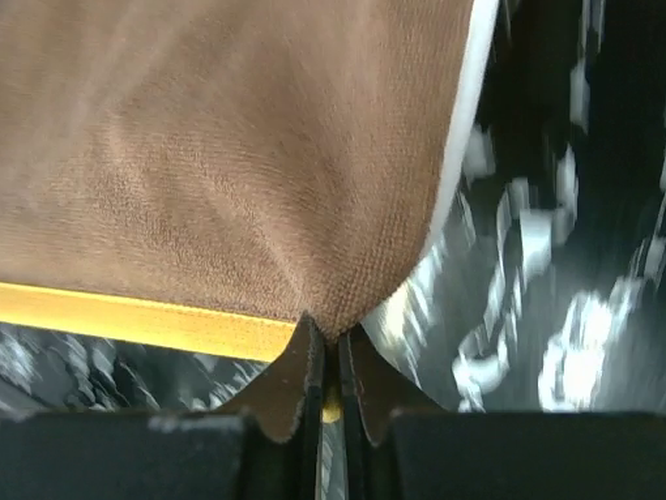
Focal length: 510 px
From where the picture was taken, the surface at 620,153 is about 19.7 centimetres away.
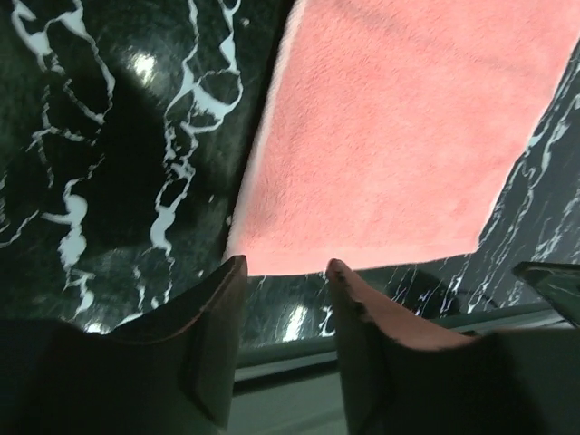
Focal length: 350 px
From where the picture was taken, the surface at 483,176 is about 27.0 centimetres away.
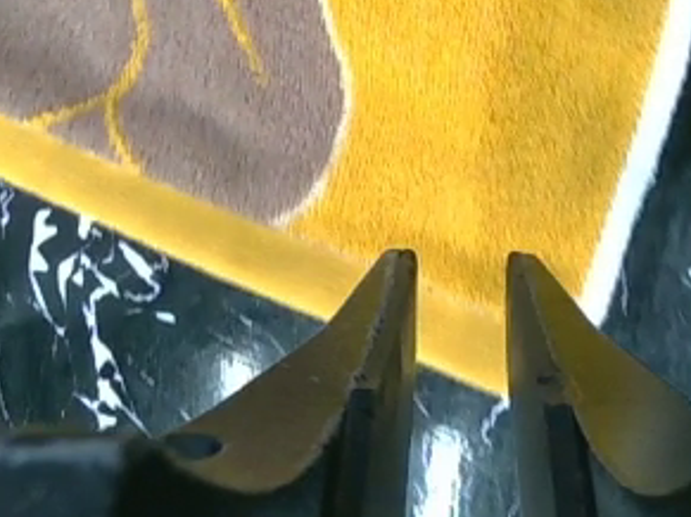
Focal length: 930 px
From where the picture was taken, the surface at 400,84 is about 18.8 centimetres away.
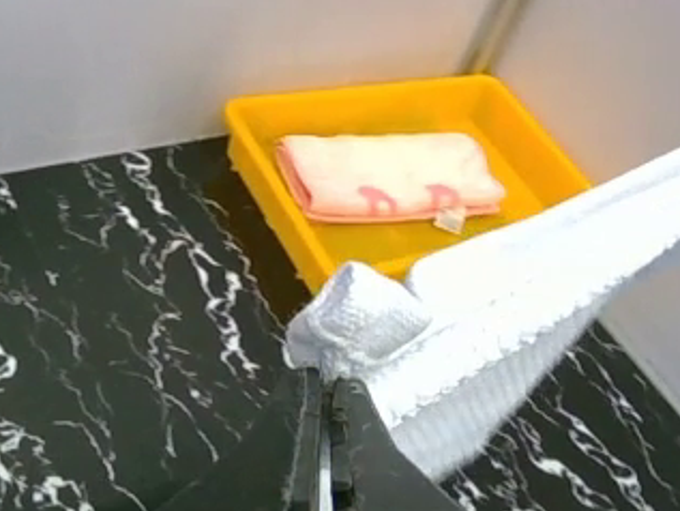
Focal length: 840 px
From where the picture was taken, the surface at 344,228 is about 85.8 centimetres away.
